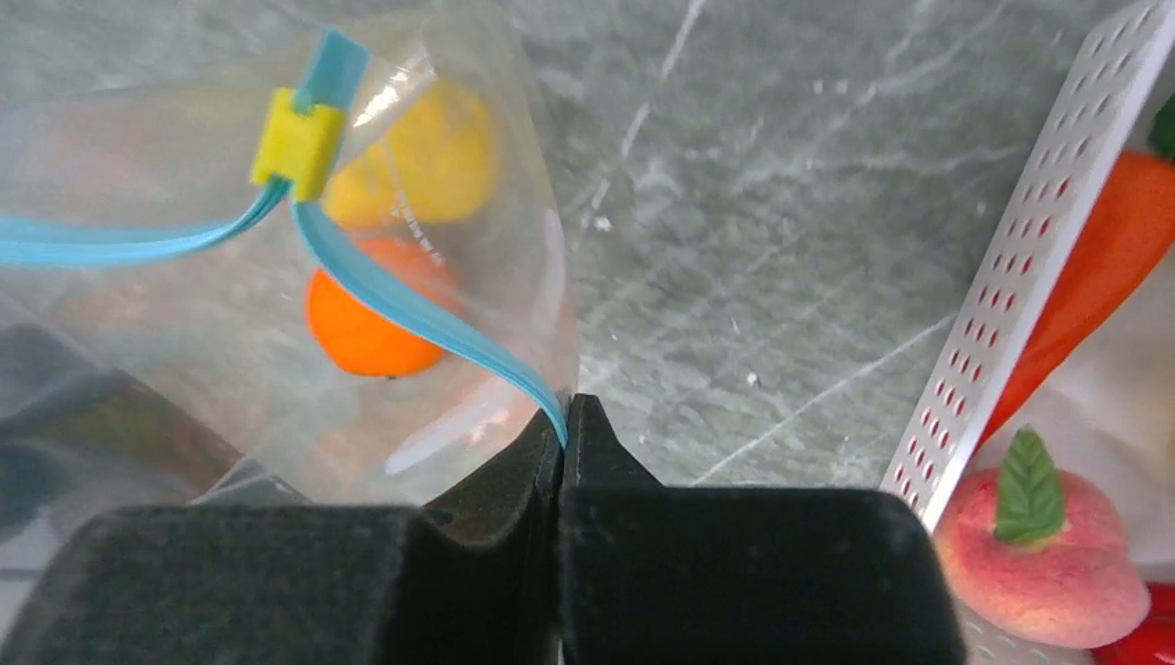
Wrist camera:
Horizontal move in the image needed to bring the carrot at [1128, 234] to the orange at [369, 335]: left.
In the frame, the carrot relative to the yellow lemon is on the right.
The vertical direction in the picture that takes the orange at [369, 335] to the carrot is up.
